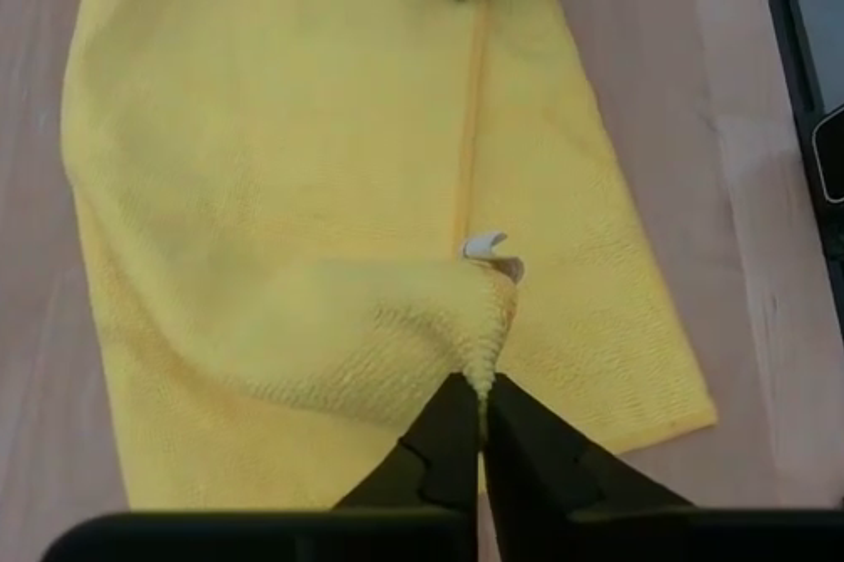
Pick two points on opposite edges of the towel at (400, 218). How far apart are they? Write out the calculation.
Real span ~ 21.8 cm
Opposite edges: (87, 275), (620, 178)
Apparent span = sqrt((620 - 87)**2 + (275 - 178)**2) = 542 px
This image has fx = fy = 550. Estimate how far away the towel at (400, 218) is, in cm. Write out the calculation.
Depth = focal length * real span / apparent span = 550 * 21.8 / 542 = 22.1 cm
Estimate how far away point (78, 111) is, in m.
0.208
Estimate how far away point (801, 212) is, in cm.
25.3
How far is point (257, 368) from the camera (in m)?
0.173
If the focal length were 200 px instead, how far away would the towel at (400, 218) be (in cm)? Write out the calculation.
Depth = focal length * real span / apparent span = 200 * 21.8 / 542 = 8.0 cm
